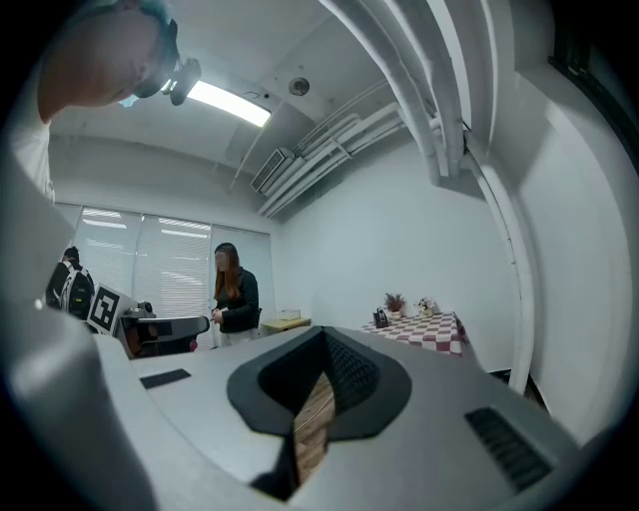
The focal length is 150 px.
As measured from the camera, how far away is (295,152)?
6.343 feet

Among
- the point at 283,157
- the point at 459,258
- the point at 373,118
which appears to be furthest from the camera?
the point at 283,157

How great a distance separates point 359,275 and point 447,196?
4.163 feet

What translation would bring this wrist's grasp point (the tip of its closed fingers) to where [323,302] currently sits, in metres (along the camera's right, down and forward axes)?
(0.014, 0.640, 2.002)

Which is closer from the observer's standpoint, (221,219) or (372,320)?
(372,320)

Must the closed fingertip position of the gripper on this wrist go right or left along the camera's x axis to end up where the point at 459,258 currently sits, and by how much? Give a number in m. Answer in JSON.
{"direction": "right", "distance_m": 1.213}

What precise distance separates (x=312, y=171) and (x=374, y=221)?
113.3 cm

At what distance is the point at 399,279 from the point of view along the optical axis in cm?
143.7

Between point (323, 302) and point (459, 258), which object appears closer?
point (459, 258)

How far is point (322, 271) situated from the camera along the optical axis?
216.6 cm

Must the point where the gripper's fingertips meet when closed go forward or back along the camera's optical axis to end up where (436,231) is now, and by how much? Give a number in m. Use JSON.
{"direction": "forward", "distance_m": 1.119}

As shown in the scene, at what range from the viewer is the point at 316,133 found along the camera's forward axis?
5.403 ft

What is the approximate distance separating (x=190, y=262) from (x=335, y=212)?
87.89 inches

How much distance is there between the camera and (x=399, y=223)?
1.484 m

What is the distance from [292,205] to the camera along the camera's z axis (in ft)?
9.433

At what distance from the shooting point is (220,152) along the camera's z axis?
1.883 metres

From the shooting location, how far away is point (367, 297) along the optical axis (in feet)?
5.438

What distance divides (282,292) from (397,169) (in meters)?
2.617

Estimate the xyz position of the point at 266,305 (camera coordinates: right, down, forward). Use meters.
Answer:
(-0.976, 0.872, 2.405)

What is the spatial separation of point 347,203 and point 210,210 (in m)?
2.176

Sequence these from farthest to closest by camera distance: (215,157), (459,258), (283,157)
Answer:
(215,157)
(283,157)
(459,258)

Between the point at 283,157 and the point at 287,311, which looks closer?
the point at 283,157

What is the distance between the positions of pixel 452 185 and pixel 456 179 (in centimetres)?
7.9

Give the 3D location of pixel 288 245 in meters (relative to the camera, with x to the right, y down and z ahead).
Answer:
(-0.679, -0.185, 2.842)

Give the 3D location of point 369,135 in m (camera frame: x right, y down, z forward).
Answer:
(0.520, -1.342, 1.397)

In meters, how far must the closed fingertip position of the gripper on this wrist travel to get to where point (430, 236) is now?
1.568

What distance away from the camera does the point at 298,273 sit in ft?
8.405
